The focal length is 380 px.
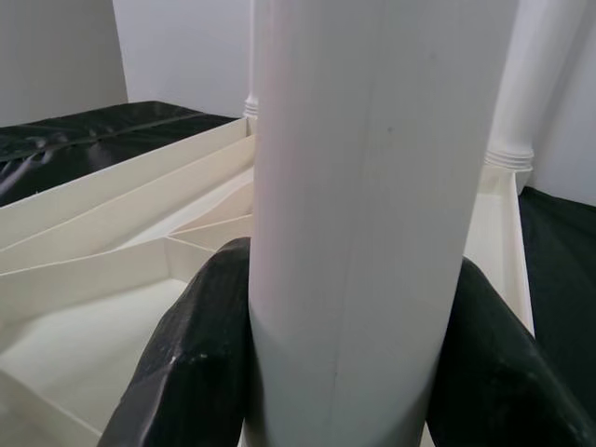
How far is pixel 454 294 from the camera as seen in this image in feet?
0.20

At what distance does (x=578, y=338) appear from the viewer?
0.21 m

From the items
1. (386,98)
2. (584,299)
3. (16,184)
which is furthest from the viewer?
(16,184)

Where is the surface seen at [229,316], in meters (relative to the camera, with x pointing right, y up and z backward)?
(-0.011, -0.017, -0.061)

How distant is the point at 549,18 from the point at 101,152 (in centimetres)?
53.0

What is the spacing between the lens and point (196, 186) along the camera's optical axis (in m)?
0.34

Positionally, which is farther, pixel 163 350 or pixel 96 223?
pixel 96 223

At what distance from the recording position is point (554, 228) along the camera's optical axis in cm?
34.6

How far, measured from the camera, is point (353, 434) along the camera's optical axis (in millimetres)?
61

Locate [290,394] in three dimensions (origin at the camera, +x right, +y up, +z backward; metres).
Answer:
(-0.001, -0.029, -0.060)

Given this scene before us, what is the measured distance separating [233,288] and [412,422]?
39 millimetres

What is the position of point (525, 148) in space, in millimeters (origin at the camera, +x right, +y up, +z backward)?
(264, 75, -422)

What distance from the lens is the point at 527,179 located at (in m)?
0.44

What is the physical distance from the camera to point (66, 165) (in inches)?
16.69

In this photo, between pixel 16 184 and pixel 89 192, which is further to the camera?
pixel 16 184

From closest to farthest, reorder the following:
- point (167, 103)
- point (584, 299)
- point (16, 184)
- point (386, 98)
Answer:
point (386, 98) < point (584, 299) < point (16, 184) < point (167, 103)

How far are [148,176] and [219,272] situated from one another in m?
0.30

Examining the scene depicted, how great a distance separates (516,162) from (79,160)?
0.51m

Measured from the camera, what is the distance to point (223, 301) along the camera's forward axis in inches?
2.47

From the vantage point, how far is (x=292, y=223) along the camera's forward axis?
0.06 meters

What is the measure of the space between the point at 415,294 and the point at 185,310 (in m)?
0.04

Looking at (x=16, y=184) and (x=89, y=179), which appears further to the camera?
(x=16, y=184)

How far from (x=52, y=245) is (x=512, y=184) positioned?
41.1 centimetres
